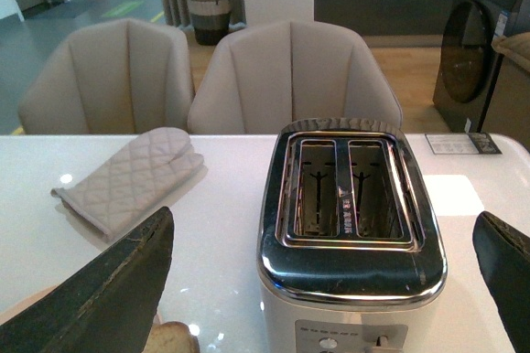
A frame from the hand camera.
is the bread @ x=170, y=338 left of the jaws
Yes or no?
Yes
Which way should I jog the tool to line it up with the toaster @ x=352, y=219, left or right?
Hmm, right.
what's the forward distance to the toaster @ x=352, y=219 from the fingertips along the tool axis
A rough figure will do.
Approximately 6 inches.
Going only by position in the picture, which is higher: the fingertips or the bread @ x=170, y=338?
In the picture, the fingertips appear higher than the bread @ x=170, y=338.
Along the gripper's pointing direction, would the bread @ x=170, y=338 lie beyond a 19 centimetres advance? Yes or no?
No
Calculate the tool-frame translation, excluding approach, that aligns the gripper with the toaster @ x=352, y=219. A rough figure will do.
Go 2 inches right and 6 inches down.
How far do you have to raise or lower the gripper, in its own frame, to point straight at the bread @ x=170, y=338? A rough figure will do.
Move 11 inches down.
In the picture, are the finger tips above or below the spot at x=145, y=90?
In the picture, the finger tips are below the spot at x=145, y=90.
